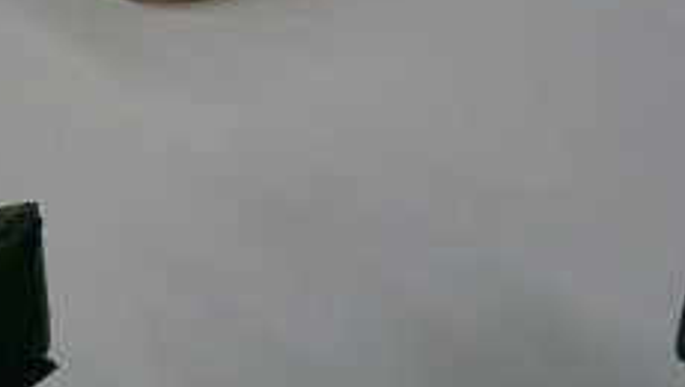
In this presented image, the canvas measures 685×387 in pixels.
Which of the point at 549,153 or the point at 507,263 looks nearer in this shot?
the point at 507,263

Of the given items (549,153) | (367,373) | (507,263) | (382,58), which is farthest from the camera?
(382,58)

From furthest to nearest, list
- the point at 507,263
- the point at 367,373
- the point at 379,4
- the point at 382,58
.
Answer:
the point at 379,4 → the point at 382,58 → the point at 507,263 → the point at 367,373

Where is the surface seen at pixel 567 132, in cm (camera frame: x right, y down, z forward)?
(8.0, -2.2, 23.6)

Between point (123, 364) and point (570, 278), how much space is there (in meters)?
0.131

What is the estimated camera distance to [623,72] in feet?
0.845

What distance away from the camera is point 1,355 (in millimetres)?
71

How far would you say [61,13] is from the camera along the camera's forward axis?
0.292m

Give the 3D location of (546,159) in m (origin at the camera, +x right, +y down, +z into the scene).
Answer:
(0.070, -0.012, 0.228)

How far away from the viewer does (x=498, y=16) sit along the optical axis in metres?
0.283

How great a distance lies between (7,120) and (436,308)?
178 millimetres

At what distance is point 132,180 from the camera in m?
0.223

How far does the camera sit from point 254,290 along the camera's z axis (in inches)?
7.64

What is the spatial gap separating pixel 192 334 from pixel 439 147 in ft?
0.352

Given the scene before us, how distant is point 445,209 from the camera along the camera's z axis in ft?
0.700

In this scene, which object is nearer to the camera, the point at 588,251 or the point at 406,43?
the point at 588,251

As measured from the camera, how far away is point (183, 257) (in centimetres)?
20.2

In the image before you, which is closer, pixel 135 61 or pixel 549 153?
pixel 549 153

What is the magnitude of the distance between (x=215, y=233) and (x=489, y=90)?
4.67 inches

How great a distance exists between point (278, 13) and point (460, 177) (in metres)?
0.121

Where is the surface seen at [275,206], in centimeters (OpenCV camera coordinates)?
(-2.3, 0.4, 21.5)

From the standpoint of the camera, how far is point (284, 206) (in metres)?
0.215

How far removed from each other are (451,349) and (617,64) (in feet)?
0.480
